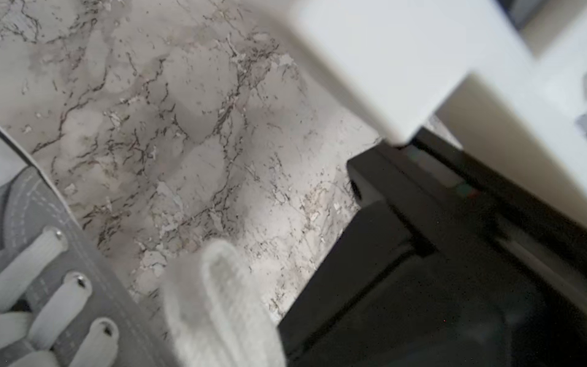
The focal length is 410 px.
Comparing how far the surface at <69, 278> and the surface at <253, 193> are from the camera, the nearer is the surface at <69, 278>.
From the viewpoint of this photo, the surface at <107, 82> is 21.0 cm away.
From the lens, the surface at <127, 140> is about 20.4 cm away.
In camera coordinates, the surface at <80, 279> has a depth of 11.9 cm.
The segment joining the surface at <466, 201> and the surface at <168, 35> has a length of 21.0 cm.
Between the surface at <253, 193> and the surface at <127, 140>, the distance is 8.2 cm.
